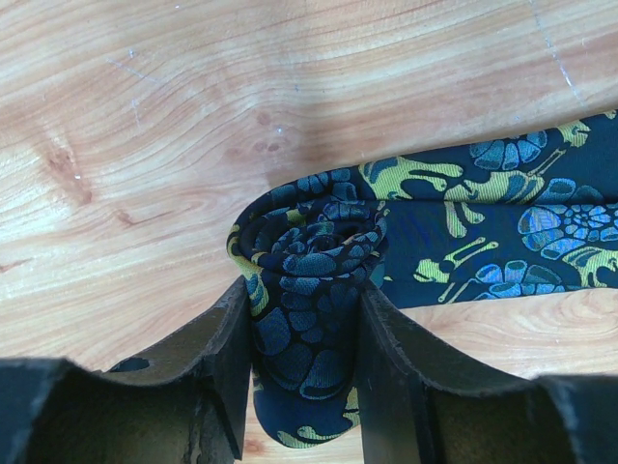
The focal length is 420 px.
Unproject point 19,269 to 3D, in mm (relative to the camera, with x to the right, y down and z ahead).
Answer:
(-142, 18, 204)

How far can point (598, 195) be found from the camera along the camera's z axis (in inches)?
6.02

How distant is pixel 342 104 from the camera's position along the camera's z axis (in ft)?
0.515

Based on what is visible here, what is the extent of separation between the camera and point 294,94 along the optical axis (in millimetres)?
157

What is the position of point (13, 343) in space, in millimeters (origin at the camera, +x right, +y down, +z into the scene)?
(-160, 60, 223)

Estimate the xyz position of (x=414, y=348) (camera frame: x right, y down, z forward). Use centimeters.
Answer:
(2.2, 2.4, 8.5)

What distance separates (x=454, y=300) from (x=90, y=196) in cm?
16.4

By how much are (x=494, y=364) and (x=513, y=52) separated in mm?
133

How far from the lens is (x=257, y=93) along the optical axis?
159mm

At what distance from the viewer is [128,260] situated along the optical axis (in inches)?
7.65

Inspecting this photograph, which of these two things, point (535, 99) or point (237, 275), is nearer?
point (535, 99)

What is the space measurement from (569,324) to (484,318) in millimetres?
36

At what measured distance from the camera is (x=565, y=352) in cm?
18.5

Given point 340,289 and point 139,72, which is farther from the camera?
point 139,72

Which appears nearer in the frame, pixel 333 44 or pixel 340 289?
pixel 340 289

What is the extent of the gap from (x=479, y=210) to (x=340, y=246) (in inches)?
2.67

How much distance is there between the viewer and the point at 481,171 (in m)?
0.153

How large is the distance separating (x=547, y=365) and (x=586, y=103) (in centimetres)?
11.5

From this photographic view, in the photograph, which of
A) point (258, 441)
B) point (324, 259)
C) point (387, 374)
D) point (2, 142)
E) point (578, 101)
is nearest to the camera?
point (387, 374)

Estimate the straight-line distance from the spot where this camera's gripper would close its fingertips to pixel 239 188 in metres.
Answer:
0.052

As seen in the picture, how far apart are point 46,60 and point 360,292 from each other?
0.152m

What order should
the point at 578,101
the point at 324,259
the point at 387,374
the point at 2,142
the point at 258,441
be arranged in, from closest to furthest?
the point at 387,374 < the point at 324,259 < the point at 578,101 < the point at 2,142 < the point at 258,441

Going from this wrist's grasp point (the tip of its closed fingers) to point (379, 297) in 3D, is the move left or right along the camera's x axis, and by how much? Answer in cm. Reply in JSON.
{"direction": "right", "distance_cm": 2.2}

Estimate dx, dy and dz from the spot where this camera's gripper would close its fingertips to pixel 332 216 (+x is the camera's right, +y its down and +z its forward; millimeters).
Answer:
(10, -25, 4)

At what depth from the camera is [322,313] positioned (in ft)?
0.381

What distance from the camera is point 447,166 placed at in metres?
0.154

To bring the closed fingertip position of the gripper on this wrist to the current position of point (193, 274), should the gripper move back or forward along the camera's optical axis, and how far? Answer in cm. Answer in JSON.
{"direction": "forward", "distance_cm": 4.4}
